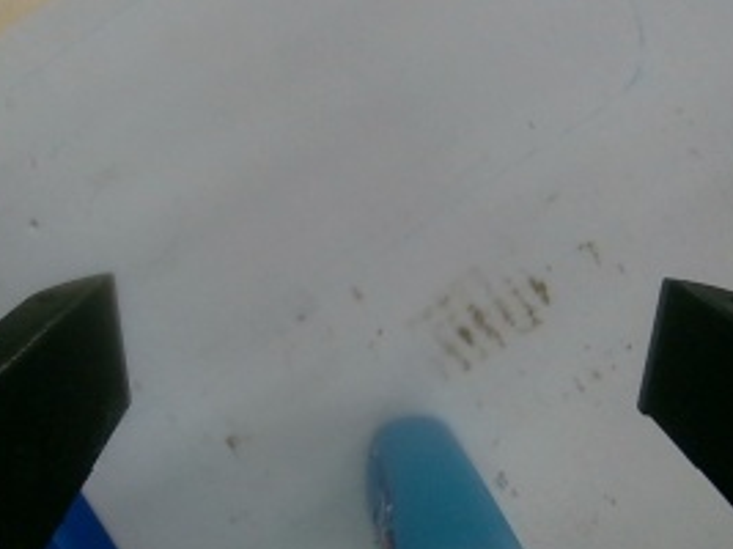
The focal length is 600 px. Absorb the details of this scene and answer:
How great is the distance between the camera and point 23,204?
30.1 cm

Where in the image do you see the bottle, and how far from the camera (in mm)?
[448, 531], 189 mm

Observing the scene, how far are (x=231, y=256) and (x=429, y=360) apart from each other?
11.7 centimetres

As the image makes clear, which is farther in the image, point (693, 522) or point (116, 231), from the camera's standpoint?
point (693, 522)

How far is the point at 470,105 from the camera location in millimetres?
312

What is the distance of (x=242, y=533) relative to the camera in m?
0.312

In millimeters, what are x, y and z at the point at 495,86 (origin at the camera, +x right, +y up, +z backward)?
(66, 96, -312)

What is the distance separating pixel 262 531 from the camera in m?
0.313

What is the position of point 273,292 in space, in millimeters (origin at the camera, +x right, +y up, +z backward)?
(-49, -9, -309)

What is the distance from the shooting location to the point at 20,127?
29.9cm

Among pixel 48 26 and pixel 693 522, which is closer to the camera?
pixel 48 26

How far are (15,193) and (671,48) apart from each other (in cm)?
34.8

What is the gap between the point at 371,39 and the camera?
0.308m

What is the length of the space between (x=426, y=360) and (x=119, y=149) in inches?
7.67

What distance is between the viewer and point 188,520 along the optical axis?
0.310 meters

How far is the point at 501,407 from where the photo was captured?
1.044 feet

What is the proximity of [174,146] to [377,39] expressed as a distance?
118 mm
